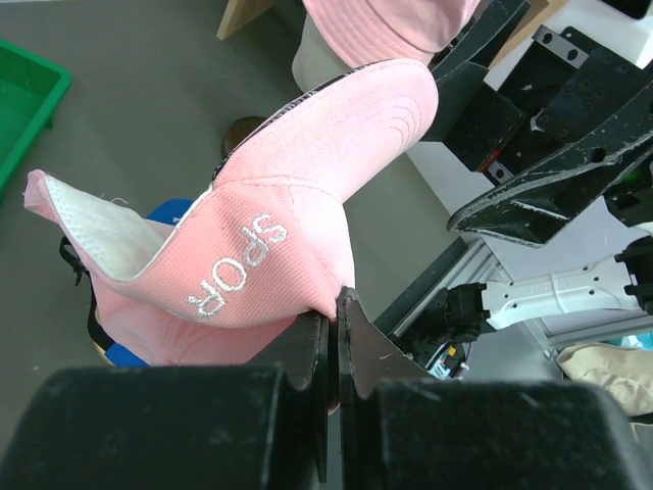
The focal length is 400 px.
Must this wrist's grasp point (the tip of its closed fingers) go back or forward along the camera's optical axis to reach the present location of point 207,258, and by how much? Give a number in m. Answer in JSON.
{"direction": "back", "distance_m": 0.036}

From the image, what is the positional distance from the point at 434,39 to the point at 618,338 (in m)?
0.826

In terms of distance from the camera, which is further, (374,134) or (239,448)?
(374,134)

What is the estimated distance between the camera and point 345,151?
0.150 m

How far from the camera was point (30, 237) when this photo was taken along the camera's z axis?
47.2 cm

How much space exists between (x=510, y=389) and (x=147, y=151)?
65.0 cm

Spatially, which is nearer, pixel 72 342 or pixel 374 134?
pixel 374 134

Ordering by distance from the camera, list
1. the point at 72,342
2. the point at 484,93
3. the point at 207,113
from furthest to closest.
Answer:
the point at 207,113 → the point at 72,342 → the point at 484,93

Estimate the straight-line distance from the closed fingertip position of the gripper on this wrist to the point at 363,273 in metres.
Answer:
0.583

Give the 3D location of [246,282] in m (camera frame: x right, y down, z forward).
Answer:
(-0.024, 0.010, 0.114)

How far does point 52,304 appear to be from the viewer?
459 mm

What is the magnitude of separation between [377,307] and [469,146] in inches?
18.72

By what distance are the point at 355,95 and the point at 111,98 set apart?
0.586 meters

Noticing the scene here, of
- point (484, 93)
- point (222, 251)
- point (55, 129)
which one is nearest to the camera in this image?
point (222, 251)

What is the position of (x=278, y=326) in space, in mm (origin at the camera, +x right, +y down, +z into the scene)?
(-16, 24, 119)

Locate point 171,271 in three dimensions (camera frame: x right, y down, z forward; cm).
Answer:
(-4.5, 0.7, 11.2)

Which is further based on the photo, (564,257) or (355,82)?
(564,257)

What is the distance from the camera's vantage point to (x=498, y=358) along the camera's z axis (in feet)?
2.712

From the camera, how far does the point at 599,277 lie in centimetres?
53.4

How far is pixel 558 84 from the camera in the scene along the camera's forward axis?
0.774ft

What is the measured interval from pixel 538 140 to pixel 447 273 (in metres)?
0.631

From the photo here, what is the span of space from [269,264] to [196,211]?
2.6 centimetres

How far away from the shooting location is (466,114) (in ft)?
0.894

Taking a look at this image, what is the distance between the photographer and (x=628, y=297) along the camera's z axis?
0.504 meters

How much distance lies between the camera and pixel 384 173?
0.862 m

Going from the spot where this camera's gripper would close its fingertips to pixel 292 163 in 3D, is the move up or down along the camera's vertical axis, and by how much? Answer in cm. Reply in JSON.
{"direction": "up", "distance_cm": 4.6}

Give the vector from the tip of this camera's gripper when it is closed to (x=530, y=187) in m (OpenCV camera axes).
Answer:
(0.109, -0.051, 0.070)
